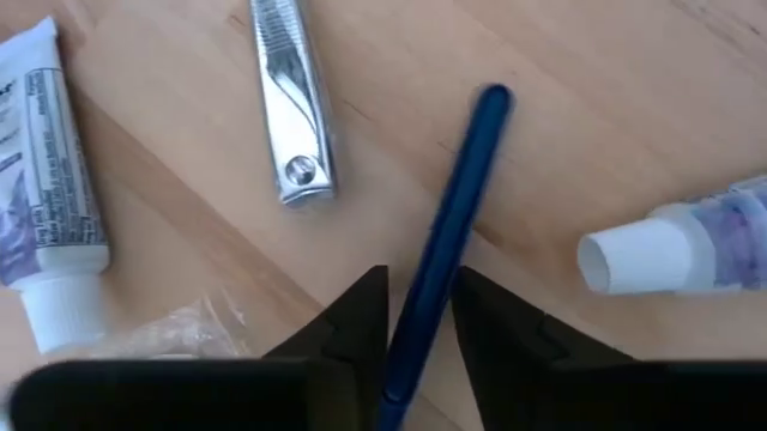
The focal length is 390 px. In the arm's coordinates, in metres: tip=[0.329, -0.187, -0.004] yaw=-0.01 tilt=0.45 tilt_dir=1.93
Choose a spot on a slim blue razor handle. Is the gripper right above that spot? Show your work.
Slim blue razor handle: pixel (446, 244)
Spot straight below the gripper: (422, 286)
Error right in the image ≈ 0.007 m
Error up in the image ≈ 0.011 m
Image right, in the arm's axes = (cos(yaw), sin(yaw)) = (cos(-0.01), sin(-0.01)) = (1.000, -0.010)
Image up, in the arm's axes = (-sin(yaw), cos(yaw)) = (0.010, 1.000)
Move = error right × image right + error up × image up = 0.007 × (1.000, -0.010) + 0.011 × (0.010, 1.000) = (0.007, 0.011) m
Goal = tip + move = (0.329, -0.187) + (0.007, 0.011) = (0.336, -0.176) m
Distance to move = √(0.007² + 0.011²) = 0.013 m
Lined up (within 0.02 m)? 0.013 < 0.02, so yes
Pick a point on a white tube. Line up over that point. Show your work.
White tube: pixel (671, 244)
Spot straight below the gripper: (422, 286)
Error right in the image ≈ 0.055 m
Error up in the image ≈ 0.011 m
Image right, in the arm's axes = (cos(yaw), sin(yaw)) = (cos(-0.01), sin(-0.01)) = (1.000, -0.010)
Image up, in the arm's axes = (-sin(yaw), cos(yaw)) = (0.010, 1.000)
Move = error right × image right + error up × image up = 0.055 × (1.000, -0.010) + 0.011 × (0.010, 1.000) = (0.055, 0.010) m
Goal = tip + move = (0.329, -0.187) + (0.055, 0.010) = (0.384, -0.177) m
Distance to move = √(0.055² + 0.010²) = 0.056 m
Lined up already (within 0.02 m)? 0.056 ≥ 0.02, so no
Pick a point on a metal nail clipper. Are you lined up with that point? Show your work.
Metal nail clipper: pixel (289, 101)
Spot straight below the gripper: (422, 286)
Error right in the image ≈ -0.033 m
Error up in the image ≈ 0.050 m
Image right, in the arm's axes = (cos(yaw), sin(yaw)) = (cos(-0.01), sin(-0.01)) = (1.000, -0.010)
Image up, in the arm's axes = (-sin(yaw), cos(yaw)) = (0.010, 1.000)
Move = error right × image right + error up × image up = -0.033 × (1.000, -0.010) + 0.050 × (0.010, 1.000) = (-0.033, 0.050) m
Goal = tip + move = (0.329, -0.187) + (-0.033, 0.050) = (0.296, -0.137) m
Distance to move = √((-0.033)² + 0.050²) = 0.060 m
Lined up (within 0.02 m)? 0.060 ≥ 0.02, so no
